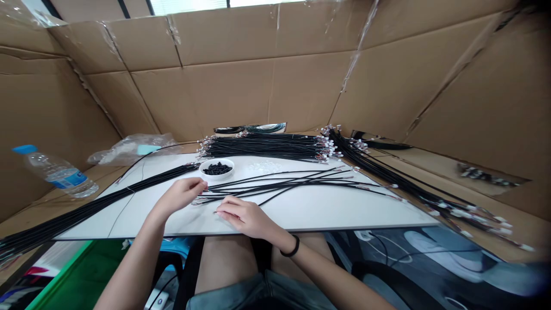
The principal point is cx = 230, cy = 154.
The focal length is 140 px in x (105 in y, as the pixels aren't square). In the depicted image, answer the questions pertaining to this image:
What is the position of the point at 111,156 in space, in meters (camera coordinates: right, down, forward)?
(-0.537, 0.012, 0.616)

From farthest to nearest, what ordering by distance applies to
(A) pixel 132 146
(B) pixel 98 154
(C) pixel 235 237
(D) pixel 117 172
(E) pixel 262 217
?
(A) pixel 132 146
(B) pixel 98 154
(D) pixel 117 172
(C) pixel 235 237
(E) pixel 262 217

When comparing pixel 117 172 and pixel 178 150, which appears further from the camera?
pixel 178 150

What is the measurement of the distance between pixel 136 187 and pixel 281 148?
550 millimetres

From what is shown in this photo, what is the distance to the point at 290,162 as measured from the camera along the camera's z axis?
507 millimetres

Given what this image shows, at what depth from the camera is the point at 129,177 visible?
49.9 cm

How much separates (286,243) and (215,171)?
0.309 m

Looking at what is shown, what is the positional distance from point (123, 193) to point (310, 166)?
0.614 metres

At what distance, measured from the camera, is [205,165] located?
1.635 ft

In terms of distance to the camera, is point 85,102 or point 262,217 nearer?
point 262,217

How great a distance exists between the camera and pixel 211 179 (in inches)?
17.78

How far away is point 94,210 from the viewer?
1.194ft

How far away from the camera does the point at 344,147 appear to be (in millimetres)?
527

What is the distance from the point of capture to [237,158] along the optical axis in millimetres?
553

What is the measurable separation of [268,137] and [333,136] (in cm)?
26.8

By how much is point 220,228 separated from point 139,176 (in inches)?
15.73

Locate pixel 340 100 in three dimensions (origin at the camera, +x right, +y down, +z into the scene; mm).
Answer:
(534, -346, 654)

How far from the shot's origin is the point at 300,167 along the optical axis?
470 mm

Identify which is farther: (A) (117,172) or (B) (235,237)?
(A) (117,172)

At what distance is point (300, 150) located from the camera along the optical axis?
53.6 centimetres

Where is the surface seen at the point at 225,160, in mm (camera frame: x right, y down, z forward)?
(-14, 32, 497)

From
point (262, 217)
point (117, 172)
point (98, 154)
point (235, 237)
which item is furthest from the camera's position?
point (98, 154)

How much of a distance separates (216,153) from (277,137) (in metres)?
0.322
